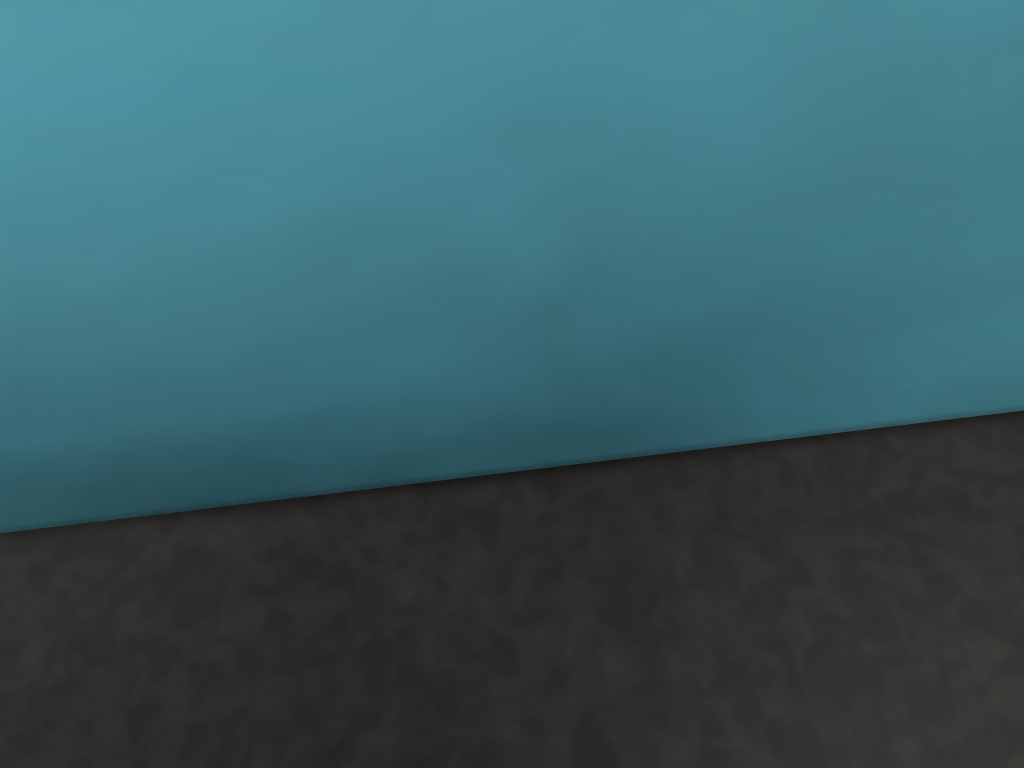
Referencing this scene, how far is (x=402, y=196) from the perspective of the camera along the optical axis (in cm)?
46.8

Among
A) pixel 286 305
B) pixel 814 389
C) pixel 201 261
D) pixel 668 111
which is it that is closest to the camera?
pixel 668 111

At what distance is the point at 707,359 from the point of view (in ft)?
2.543

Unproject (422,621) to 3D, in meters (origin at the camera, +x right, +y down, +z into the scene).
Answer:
(-0.141, 0.374, 1.020)

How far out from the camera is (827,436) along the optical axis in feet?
3.595

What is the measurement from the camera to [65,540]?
111.7 cm

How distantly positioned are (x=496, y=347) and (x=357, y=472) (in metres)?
0.442

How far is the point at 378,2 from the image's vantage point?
33.6 centimetres

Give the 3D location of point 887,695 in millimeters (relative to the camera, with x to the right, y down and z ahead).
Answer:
(541, 449, 933)

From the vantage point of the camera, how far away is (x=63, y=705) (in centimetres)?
100.8

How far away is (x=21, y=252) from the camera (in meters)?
0.481

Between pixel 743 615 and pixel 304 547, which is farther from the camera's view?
pixel 304 547

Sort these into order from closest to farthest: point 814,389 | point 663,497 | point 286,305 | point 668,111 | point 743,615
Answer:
point 668,111
point 286,305
point 814,389
point 743,615
point 663,497

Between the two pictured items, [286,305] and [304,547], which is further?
[304,547]

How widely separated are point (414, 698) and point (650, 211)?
0.808 metres

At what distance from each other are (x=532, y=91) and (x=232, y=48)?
17.0cm

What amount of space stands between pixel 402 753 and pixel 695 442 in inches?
25.64

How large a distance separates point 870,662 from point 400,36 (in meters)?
1.030

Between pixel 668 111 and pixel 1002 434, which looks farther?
pixel 1002 434

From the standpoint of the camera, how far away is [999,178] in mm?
519

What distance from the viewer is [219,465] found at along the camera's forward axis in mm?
934

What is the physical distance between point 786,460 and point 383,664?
730 millimetres

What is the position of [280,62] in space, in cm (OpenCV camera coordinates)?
(-12.9, -17.9, 36.1)
